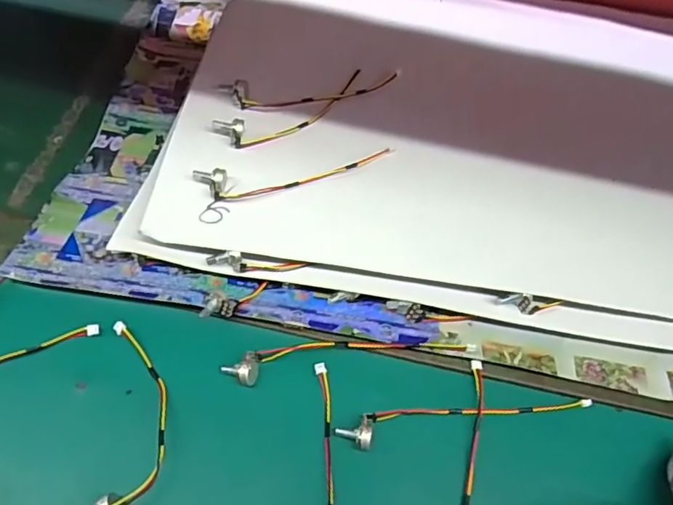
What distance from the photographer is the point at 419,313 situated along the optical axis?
39.7cm

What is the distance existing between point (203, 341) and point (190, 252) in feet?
0.22

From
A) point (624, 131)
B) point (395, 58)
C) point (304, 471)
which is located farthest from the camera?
point (624, 131)

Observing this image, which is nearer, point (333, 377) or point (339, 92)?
point (333, 377)

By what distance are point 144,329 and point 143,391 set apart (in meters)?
0.04

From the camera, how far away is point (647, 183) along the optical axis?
1.852 ft

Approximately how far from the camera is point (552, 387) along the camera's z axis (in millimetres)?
395

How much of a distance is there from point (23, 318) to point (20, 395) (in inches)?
2.16

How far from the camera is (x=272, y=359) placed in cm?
38.6

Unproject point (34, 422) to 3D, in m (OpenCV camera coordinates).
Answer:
(-0.201, 0.113, 0.363)

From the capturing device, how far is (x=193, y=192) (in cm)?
42.1

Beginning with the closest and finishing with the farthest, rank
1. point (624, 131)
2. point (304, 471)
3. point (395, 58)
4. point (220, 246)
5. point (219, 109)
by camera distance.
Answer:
point (304, 471)
point (220, 246)
point (219, 109)
point (395, 58)
point (624, 131)

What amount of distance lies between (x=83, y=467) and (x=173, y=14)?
469 mm

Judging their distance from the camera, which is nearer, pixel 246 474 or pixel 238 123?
pixel 246 474

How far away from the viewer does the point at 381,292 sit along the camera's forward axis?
1.331 feet

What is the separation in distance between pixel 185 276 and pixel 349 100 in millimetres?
208

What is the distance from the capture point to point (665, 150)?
558 millimetres

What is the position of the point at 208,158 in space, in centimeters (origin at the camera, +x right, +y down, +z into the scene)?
(-10.2, -7.4, 43.5)

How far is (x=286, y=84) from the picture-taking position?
47.6cm

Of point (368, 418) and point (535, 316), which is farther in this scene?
point (535, 316)

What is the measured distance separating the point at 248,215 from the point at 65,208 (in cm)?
16.4

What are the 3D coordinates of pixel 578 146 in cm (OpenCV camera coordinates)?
(26.3, -11.5, 59.3)

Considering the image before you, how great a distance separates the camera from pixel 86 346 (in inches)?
15.26
